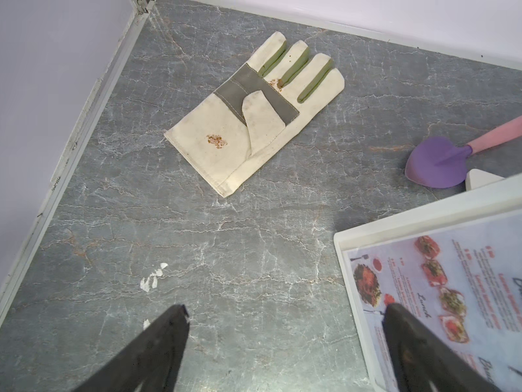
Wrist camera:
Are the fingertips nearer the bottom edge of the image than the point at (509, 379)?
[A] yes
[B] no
B
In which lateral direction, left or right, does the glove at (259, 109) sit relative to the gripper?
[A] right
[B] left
B
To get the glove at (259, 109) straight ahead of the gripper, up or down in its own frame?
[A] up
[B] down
A
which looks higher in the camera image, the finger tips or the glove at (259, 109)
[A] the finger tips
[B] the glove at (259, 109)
B
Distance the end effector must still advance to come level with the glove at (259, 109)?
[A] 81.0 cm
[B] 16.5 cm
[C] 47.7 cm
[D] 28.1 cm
D
